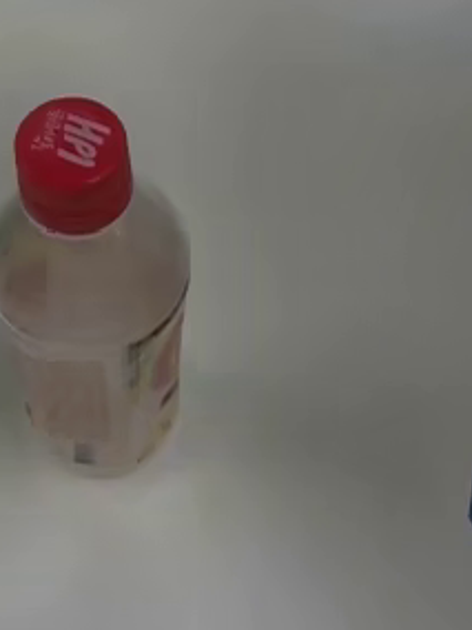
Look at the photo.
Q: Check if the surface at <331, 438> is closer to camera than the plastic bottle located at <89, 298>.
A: no
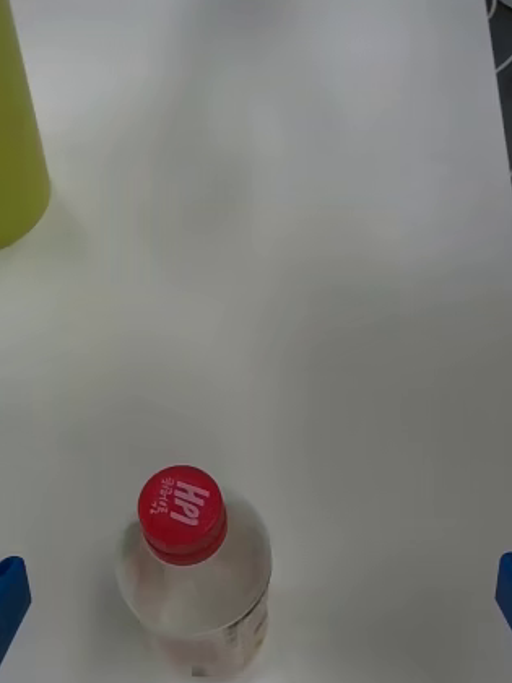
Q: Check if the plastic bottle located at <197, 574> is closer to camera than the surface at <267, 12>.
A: yes
